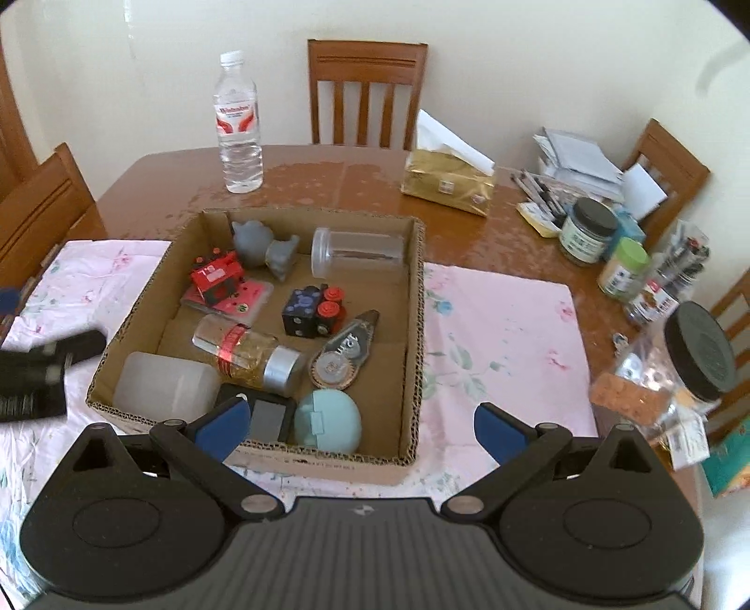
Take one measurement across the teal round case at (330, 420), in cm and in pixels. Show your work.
Actual span ~ 5.2 cm
Edge pixels: (294, 414), (361, 426)
Span in pixels = sqrt((361 - 294)**2 + (426 - 414)**2) = 68 px
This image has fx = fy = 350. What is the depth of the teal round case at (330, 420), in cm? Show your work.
Depth = focal length * actual span / span in pixels = 350 * 5.2 / 68 = 26.8 cm
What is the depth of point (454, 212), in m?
0.478
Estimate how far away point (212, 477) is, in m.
0.063
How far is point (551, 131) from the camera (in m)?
1.020
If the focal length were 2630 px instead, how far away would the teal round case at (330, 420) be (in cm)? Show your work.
Depth = focal length * actual span / span in pixels = 2630 * 5.2 / 68 = 201.1 cm
